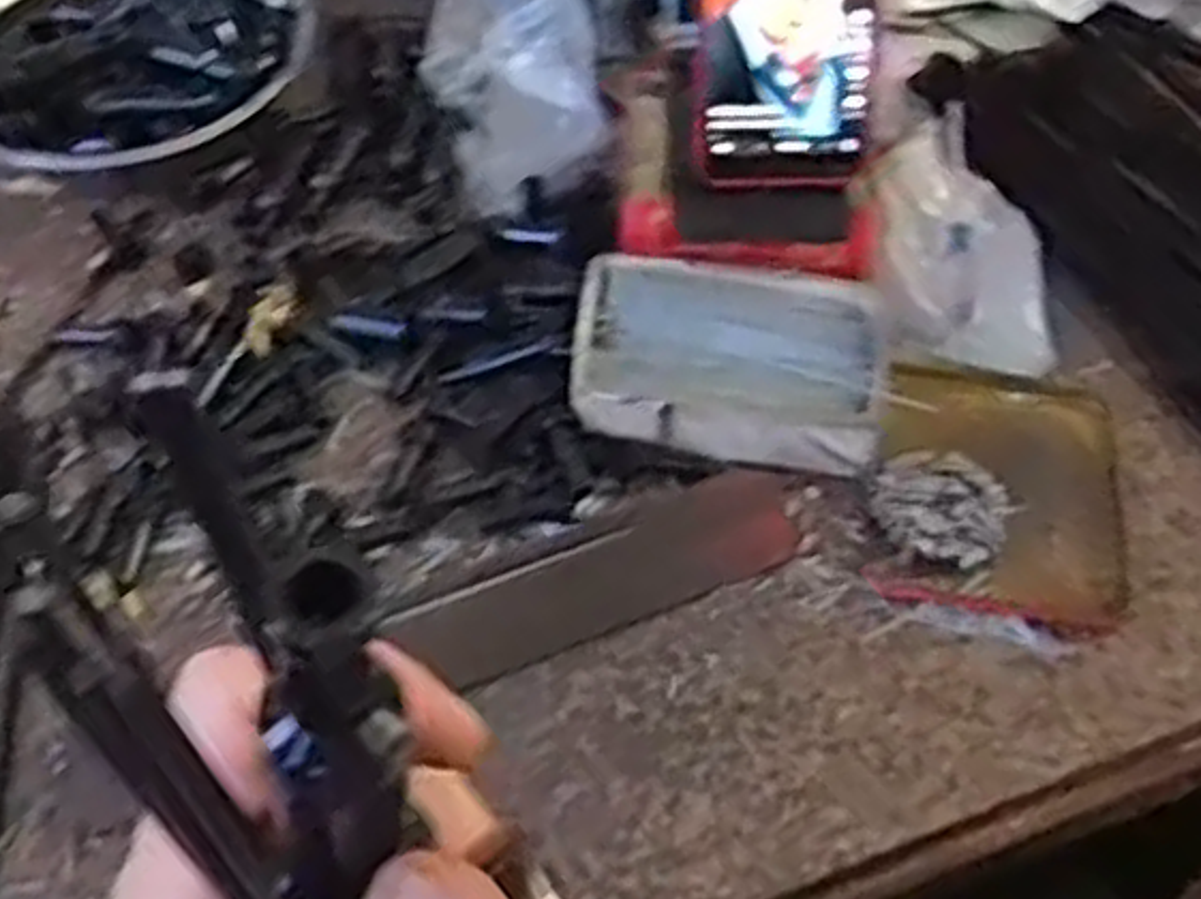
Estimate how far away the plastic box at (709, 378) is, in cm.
60.3
